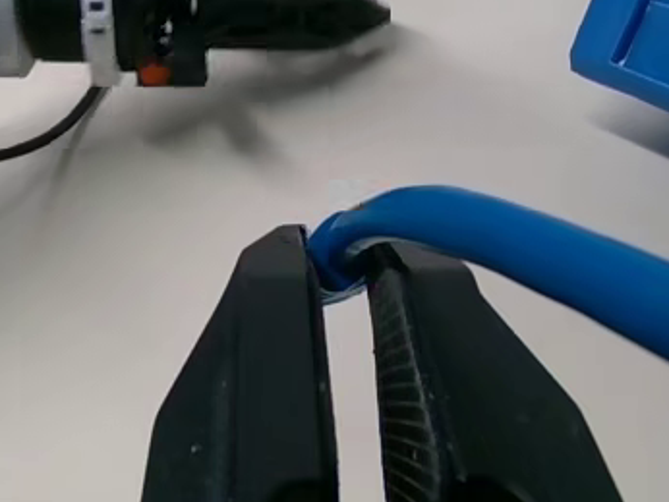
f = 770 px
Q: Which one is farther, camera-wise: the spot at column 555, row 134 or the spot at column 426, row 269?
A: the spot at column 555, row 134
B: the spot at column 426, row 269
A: A
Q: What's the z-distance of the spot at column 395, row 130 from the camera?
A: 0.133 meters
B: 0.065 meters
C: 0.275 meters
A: C
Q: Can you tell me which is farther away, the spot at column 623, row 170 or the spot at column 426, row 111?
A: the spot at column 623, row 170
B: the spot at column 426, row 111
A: B
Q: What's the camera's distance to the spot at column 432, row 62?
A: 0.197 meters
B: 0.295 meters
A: B
